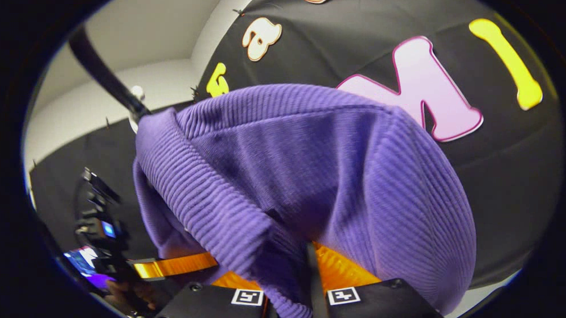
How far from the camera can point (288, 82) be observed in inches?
22.67

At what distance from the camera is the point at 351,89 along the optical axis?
0.44 metres

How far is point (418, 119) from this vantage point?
13.19 inches

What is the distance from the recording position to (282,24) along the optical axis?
0.51 meters

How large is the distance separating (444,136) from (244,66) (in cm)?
79.6

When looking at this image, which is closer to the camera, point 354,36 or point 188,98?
point 354,36

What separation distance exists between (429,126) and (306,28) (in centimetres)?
50.7

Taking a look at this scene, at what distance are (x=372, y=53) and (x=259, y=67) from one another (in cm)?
44.5

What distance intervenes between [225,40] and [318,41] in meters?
0.61

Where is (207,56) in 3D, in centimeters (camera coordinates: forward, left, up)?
(163.8, 88.2, 132.7)

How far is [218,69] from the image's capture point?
85.7cm

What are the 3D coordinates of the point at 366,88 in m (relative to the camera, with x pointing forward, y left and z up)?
(0.409, -0.216, 0.211)

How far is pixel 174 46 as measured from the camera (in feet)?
5.27

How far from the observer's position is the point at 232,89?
81.0cm

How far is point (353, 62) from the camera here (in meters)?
0.40

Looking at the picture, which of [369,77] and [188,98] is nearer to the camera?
[369,77]

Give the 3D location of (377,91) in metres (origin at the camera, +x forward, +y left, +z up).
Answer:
(0.390, -0.239, 0.195)

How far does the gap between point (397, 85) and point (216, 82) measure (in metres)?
0.92

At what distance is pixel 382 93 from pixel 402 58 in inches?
4.84

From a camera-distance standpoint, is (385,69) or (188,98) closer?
(385,69)

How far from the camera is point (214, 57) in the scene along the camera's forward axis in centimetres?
86.7
